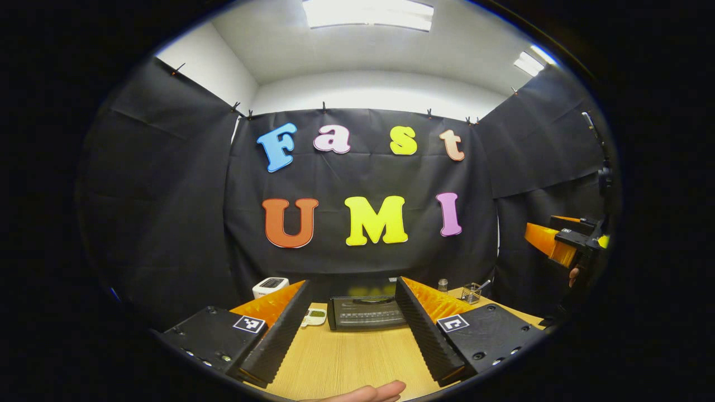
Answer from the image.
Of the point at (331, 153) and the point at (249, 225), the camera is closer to the point at (249, 225).
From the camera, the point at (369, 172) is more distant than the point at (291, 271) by 0.140 m.
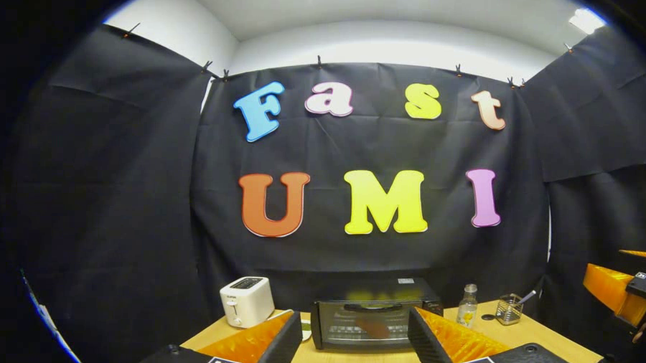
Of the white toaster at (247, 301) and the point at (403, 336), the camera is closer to the point at (403, 336).
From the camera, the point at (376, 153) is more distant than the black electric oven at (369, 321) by 0.473 m.
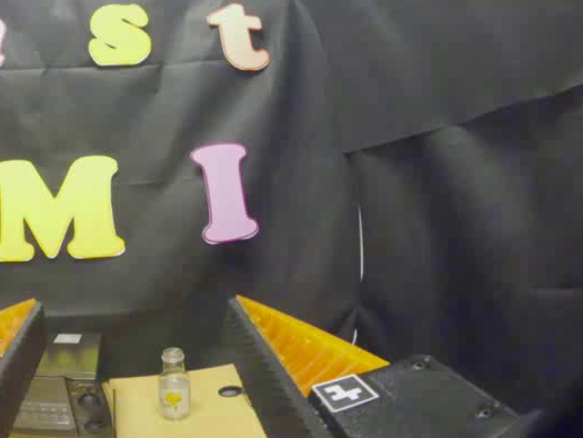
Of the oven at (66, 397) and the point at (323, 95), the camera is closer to the oven at (66, 397).
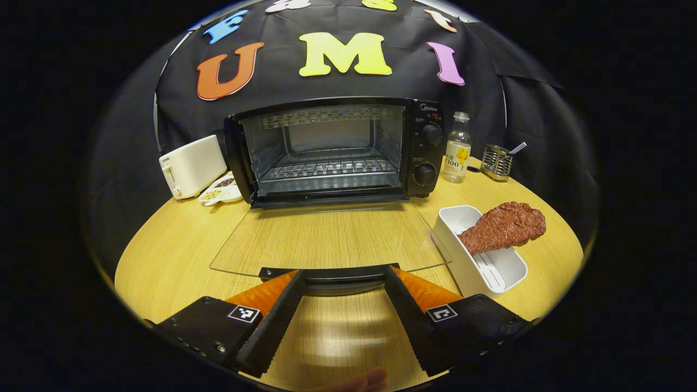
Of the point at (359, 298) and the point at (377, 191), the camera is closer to the point at (359, 298).
